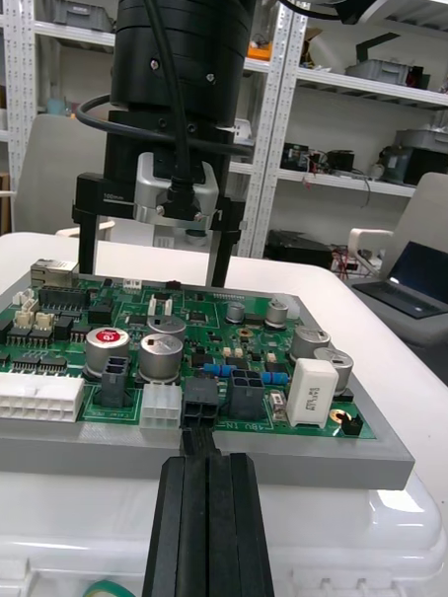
- So is the spot at (64, 270) further from the camera than 10 cm, would you say?
- yes
- Find the depth of the board near (230, 323). Roughly is fine.
- 23 cm
- Distance between the board near (230, 323) and the spot at (133, 158) please
Roughly is fine.
- 12 cm
